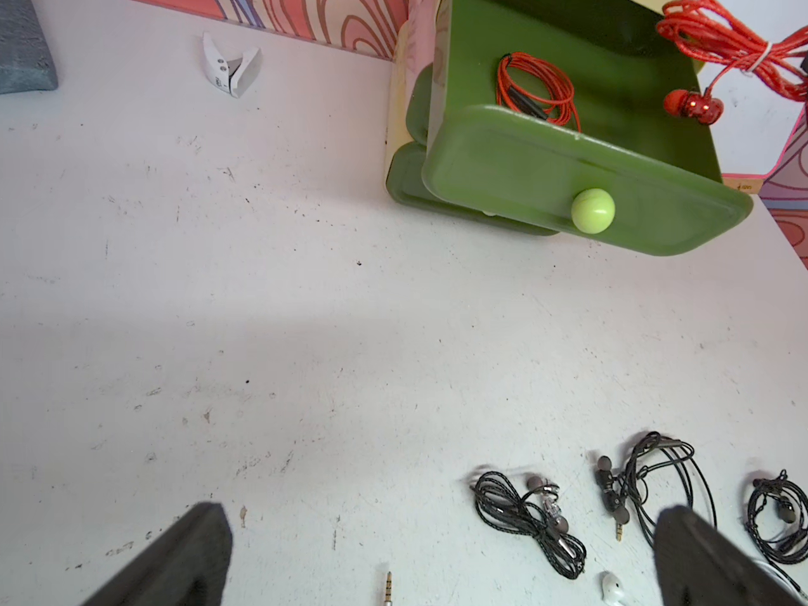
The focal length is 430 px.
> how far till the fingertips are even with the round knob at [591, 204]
6.6 inches
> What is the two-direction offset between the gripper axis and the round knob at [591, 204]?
Right: 3.0 inches and up: 0.8 inches
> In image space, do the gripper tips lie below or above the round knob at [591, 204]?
Below
